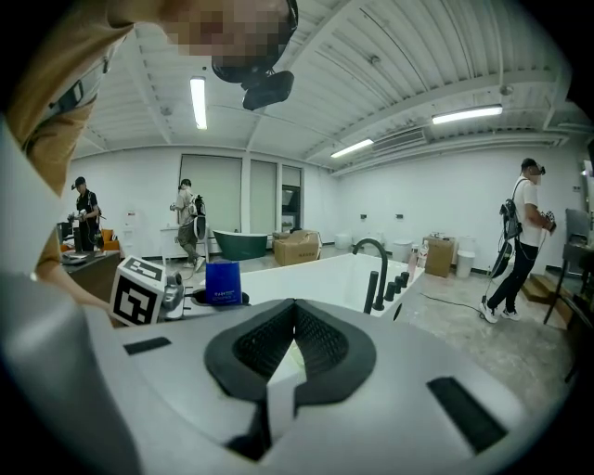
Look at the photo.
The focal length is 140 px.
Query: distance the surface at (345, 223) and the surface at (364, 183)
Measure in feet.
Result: 5.0 feet
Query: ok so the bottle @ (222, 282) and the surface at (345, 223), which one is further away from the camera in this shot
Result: the surface at (345, 223)
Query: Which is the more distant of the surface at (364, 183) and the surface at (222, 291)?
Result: the surface at (364, 183)
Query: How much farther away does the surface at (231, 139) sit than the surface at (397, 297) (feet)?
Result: 7.6 feet
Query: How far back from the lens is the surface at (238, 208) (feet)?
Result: 11.9 feet
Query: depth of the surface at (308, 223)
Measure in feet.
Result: 15.0 feet
